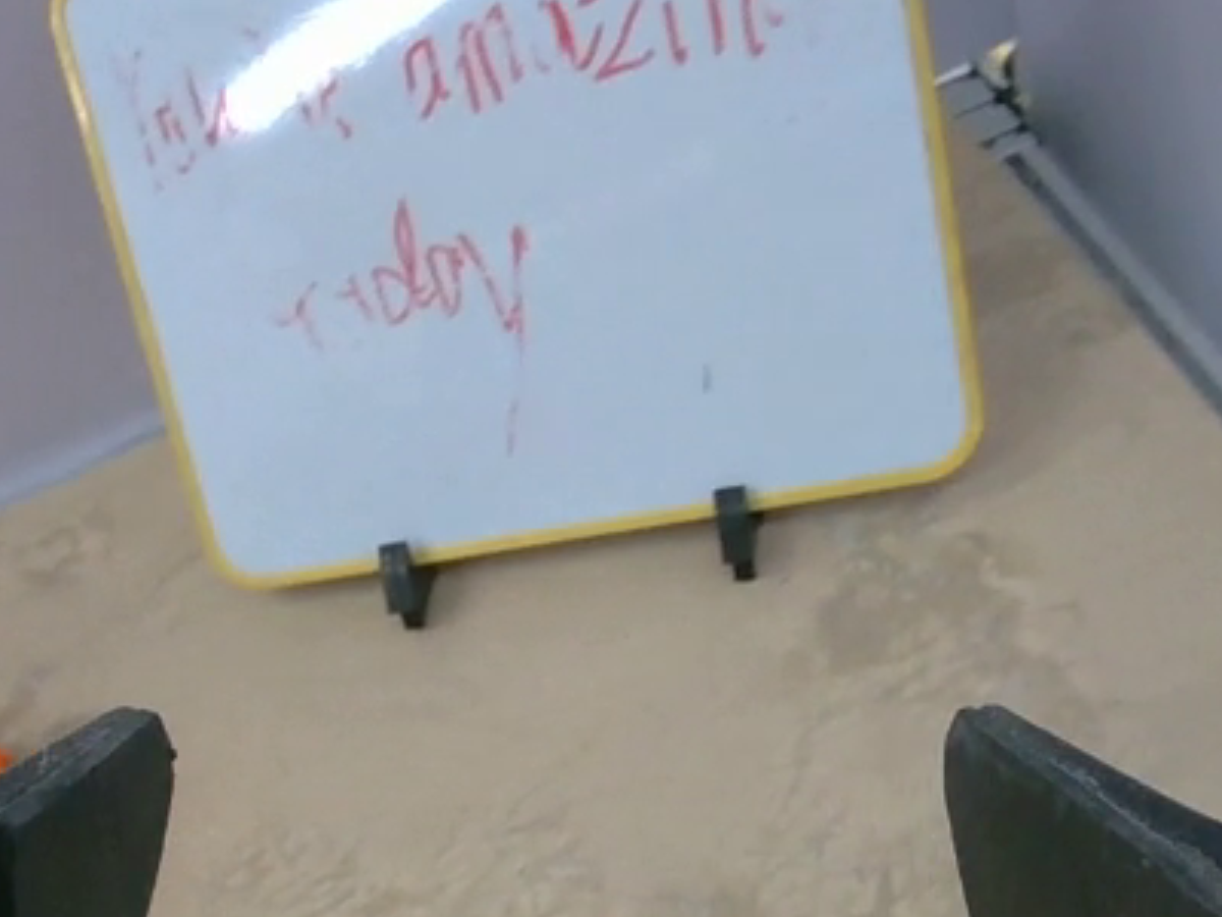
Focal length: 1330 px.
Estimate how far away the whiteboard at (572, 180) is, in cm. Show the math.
Actual size ~ 34.5 cm
Opposite edges: (119, 254), (940, 121)
Size in the image = sqrt((940 - 119)**2 + (254 - 121)**2) = 832 px
Distance from the camera = focal length * actual size / size in the image = 1330 * 34.5 / 832 = 55.2 cm
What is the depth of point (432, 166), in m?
0.53
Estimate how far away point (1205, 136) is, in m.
0.52
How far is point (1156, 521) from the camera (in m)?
0.51
